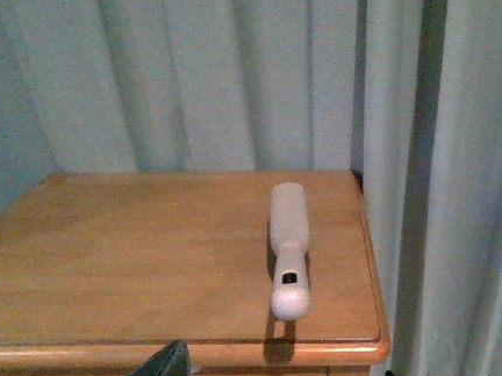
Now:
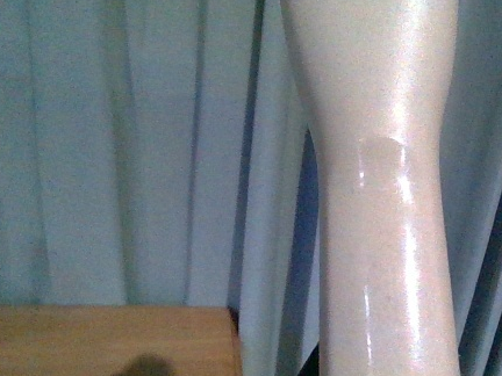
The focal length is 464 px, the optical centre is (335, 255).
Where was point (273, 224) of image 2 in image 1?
[394, 67]
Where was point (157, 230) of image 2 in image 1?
[280, 89]
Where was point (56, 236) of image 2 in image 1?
[190, 99]
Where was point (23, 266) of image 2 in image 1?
[167, 133]
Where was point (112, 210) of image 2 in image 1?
[236, 69]
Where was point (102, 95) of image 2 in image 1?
out of view
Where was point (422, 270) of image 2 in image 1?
out of view
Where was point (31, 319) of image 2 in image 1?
[178, 182]
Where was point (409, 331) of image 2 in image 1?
out of view
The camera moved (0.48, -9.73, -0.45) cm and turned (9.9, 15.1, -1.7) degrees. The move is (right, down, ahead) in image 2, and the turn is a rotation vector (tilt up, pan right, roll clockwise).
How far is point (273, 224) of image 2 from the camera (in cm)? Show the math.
Same point in image 1: (394, 67)
Lens distortion: small
Without the rotation = (394, 67) rotated by (-9.9, -15.1, 1.7) degrees = (275, 155)
Shift in y = 155 − 224 = -69 px
Pixels from centre = 155 − 255 = -100 px
Depth = (focal length × move down − pixels from centre × move ahead) ÷ shift = (464 × (-9.73) − (-100) × (-0.45)) ÷ (-69) = (-4514.72 − 45) ÷ (-69) = -4559.72 ÷ (-69) = 66.1 cm
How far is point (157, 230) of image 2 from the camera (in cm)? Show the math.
Same point in image 1: (280, 89)
Lens distortion: small
Without the rotation = (280, 89) rotated by (-9.9, -15.1, 1.7) degrees = (158, 164)
Shift in y = 164 − 230 = -66 px
Pixels from centre = 164 − 255 = -91 px
Depth = (focal length × move down − pixels from centre × move ahead) ÷ shift = (464 × (-9.73) − (-91) × (-0.45)) ÷ (-66) = (-4514.72 − 40.95) ÷ (-66) = -4555.67 ÷ (-66) = 69.0 cm
